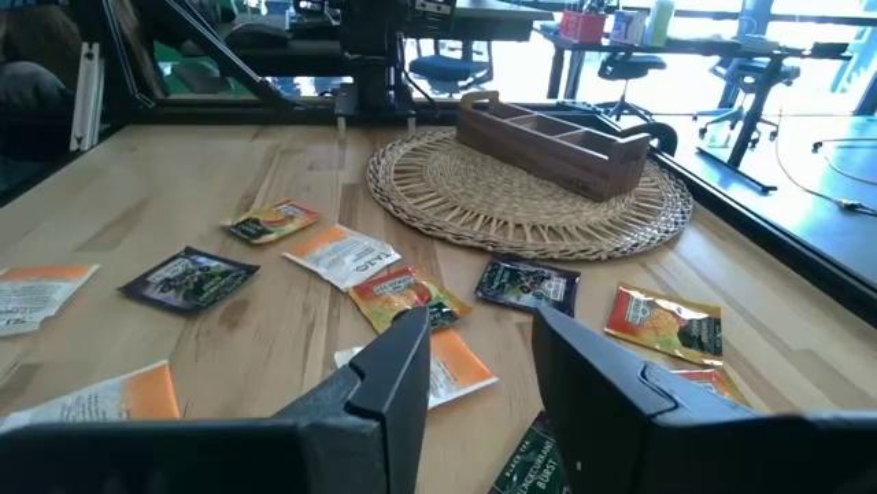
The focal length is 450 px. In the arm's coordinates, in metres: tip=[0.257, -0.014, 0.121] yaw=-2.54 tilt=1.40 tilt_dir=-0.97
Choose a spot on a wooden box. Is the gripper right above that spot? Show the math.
Wooden box: at (592, 162)
Spot straight below the gripper: below the picture
Error right in the picture ≈ 0.147 m
Error up in the picture ≈ 0.373 m
Picture right, in the arm's axes = (cos(yaw), sin(yaw)) = (cos(-2.54), sin(-2.54)) = (-0.824, -0.566)
Picture up, in the arm's axes = (-sin(yaw), cos(yaw)) = (0.566, -0.824)
Move = error right * picture right + error up * picture up = 0.147 * (-0.824, -0.566) + 0.373 * (0.566, -0.824) = (0.090, -0.391) m
Goal = tip + move = (0.257, -0.014) + (0.090, -0.391) = (0.347, -0.405) m
Distance to move = sqrt(0.090^2 + (-0.391)^2) = 0.401 m
Lined up (within 0.02 m)? 0.401 >= 0.02, so no
